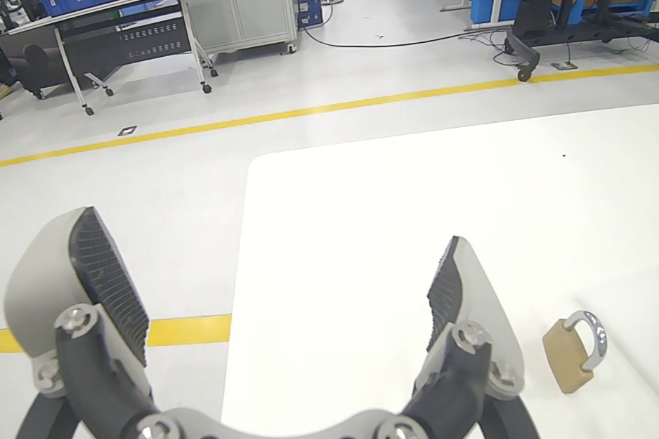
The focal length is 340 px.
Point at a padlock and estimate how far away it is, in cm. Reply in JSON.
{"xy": [572, 367], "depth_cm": 22.7}
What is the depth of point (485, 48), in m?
2.348
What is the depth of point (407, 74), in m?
2.251
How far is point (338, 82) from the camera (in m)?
2.349
